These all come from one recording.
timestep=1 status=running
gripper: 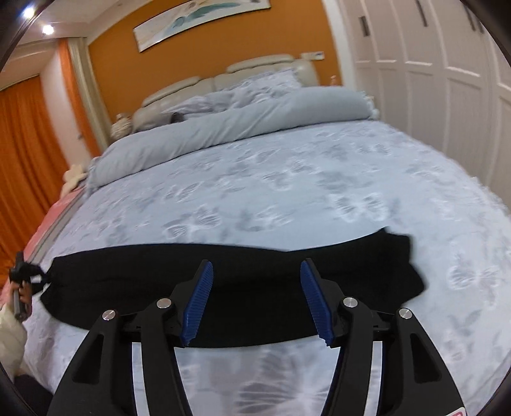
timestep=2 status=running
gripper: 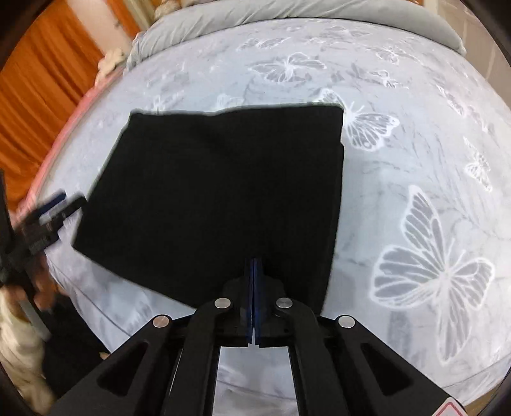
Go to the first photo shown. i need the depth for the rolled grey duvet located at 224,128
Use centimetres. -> Around 84.3 cm.
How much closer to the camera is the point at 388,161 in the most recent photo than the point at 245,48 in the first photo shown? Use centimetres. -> 128.0 cm.
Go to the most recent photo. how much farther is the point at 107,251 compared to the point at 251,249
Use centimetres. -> Around 3.0 cm.
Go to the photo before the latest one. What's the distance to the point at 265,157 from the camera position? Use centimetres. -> Around 61.1 cm.
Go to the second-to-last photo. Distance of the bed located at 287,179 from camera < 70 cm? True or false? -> True.
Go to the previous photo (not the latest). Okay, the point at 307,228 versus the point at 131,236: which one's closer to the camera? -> The point at 307,228.
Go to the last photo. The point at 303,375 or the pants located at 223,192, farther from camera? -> The pants located at 223,192.
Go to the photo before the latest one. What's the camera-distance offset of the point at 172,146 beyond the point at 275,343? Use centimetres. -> Around 71.1 cm.
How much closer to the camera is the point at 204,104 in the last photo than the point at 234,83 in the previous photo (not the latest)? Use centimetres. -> 117.8 cm.
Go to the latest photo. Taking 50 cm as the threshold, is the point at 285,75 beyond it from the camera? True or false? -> False.
